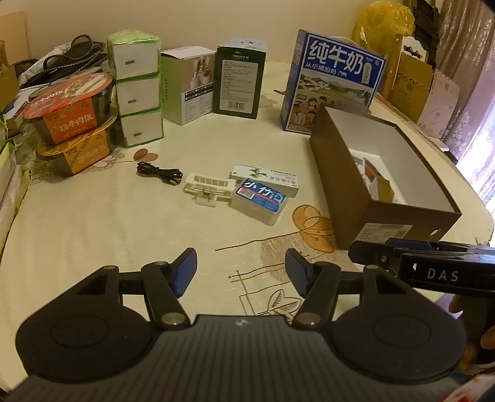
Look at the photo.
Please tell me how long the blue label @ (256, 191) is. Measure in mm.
74
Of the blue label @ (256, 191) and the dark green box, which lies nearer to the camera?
blue label
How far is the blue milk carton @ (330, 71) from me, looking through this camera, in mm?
477
